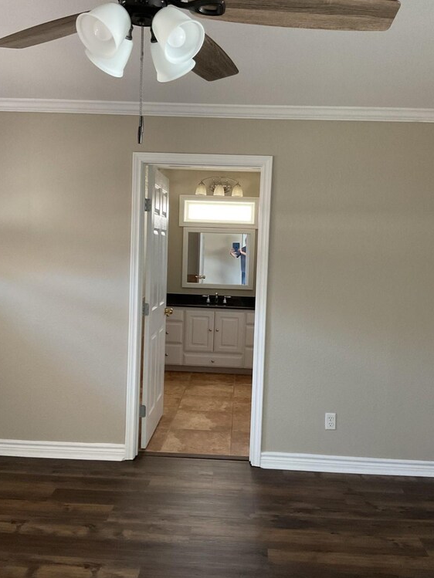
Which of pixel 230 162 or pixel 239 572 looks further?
pixel 230 162

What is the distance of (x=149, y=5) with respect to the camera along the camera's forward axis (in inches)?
52.3

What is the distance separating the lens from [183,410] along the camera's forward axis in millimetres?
4744

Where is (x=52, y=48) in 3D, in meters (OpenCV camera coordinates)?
(-0.81, -1.19, 2.43)

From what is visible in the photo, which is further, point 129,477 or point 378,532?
point 129,477

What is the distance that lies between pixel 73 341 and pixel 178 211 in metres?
3.26

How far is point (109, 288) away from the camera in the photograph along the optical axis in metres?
3.48

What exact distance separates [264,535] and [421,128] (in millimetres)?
2749

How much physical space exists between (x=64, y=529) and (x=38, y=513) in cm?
25

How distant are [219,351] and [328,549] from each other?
11.8 ft

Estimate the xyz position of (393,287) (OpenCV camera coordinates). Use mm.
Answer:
(1216, -11, 3412)

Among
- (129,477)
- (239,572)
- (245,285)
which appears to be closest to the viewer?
(239,572)

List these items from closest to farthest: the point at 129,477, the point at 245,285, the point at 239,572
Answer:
the point at 239,572 → the point at 129,477 → the point at 245,285

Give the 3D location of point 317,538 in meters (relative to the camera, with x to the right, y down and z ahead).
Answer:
(0.54, 1.34, 2.65)

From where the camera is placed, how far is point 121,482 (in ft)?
10.5

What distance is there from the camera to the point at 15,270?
3496mm

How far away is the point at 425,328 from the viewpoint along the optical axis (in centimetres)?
342

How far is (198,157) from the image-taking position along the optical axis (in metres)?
3.40

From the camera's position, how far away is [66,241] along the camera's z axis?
3474mm

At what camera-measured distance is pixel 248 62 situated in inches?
99.1

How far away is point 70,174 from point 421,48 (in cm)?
230

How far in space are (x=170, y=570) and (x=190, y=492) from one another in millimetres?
761
